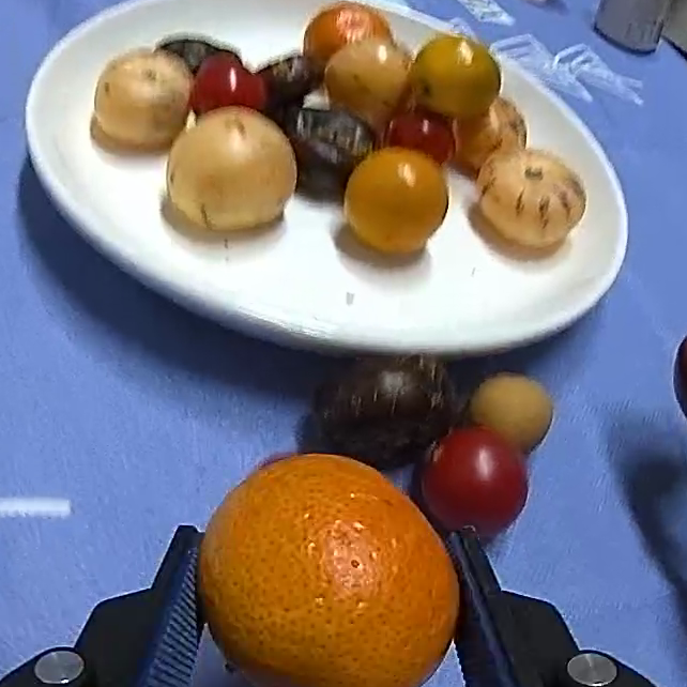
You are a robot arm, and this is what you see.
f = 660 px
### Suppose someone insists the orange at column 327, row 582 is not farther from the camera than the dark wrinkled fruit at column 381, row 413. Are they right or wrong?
right

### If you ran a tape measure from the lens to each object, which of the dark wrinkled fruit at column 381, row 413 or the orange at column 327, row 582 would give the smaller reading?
the orange

